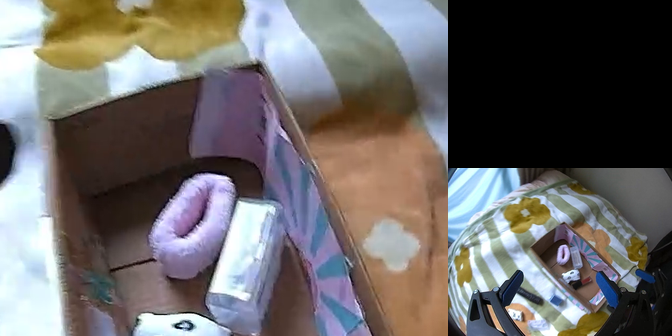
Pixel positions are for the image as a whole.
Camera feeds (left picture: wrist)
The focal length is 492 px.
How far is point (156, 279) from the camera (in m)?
0.390
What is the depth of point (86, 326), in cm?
28.6
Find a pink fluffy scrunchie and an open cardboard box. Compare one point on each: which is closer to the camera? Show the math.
Pink fluffy scrunchie: pixel (191, 225), depth ≈ 37.1 cm
Open cardboard box: pixel (75, 261), depth ≈ 31.0 cm
Compare the depths: 31.0 < 37.1
Closer to the camera: open cardboard box
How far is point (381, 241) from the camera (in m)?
0.383
